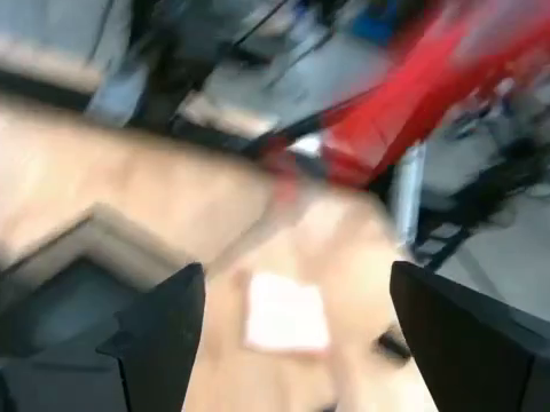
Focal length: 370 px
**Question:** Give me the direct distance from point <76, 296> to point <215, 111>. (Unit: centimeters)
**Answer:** Approximately 37.4 centimeters.

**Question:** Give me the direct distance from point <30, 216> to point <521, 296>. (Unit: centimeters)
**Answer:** Approximately 260.7 centimeters.

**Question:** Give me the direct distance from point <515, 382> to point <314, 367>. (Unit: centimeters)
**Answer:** Approximately 27.2 centimeters.

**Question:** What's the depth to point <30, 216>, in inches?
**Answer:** I'd estimate 12.3 inches.

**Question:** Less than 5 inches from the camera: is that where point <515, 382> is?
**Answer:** Yes.

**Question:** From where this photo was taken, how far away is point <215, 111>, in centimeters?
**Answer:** The camera is 57.3 centimeters from point <215, 111>.

